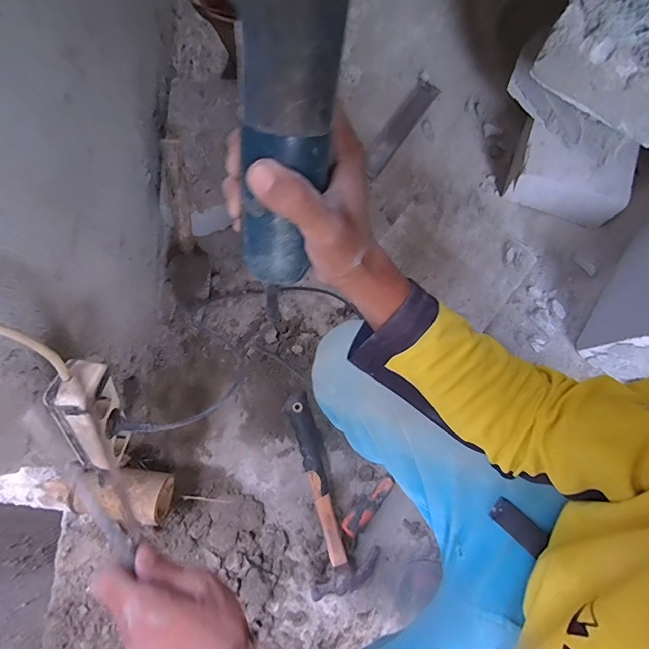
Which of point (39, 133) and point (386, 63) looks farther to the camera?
point (386, 63)

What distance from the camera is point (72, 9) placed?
0.563 metres

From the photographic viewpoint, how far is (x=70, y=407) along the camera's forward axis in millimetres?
416

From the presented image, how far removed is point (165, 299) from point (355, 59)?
0.700 m

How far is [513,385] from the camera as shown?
322 millimetres

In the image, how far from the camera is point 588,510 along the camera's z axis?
1.025 feet

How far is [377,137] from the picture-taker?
871 mm

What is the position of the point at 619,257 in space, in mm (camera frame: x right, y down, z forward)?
(572, -131, 778)

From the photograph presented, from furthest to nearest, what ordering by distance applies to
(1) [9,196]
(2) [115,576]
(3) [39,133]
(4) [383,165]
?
(4) [383,165], (3) [39,133], (1) [9,196], (2) [115,576]

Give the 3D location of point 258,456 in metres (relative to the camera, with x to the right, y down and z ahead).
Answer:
(-0.121, 0.243, 0.738)

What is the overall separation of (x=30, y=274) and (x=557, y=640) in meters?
0.583

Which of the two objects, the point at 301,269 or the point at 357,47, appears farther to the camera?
the point at 357,47

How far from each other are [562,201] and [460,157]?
226 millimetres

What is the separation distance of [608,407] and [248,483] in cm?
60.6

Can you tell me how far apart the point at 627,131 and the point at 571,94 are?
104 millimetres

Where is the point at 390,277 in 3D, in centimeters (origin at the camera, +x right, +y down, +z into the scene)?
(4.8, -3.4, 29.0)

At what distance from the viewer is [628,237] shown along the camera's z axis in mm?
781

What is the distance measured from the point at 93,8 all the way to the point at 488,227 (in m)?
0.719

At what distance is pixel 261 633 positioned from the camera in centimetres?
66.6

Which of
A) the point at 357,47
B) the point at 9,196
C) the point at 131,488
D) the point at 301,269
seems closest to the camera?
the point at 301,269

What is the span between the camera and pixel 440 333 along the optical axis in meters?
0.311

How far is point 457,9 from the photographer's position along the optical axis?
0.953 m

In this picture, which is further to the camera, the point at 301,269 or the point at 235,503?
the point at 235,503
